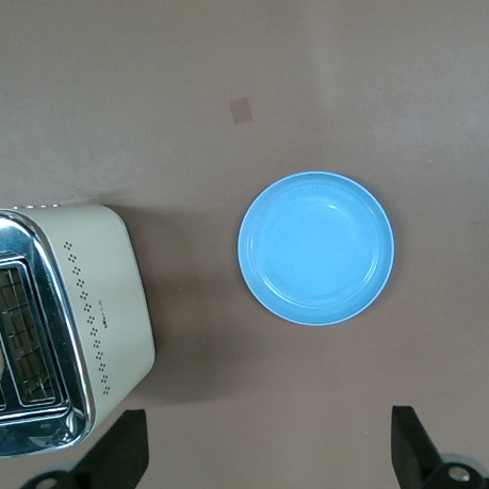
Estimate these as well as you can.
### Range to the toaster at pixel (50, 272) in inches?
Approx. 15.2in.

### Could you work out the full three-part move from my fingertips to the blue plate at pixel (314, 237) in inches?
Right 1.2in; up 2.3in; forward 15.0in.

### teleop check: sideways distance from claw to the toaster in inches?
Left 8.8in.

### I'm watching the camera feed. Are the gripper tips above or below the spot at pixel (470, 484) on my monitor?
Above.

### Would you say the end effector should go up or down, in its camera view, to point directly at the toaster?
Up.

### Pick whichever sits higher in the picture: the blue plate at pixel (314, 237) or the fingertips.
The blue plate at pixel (314, 237).

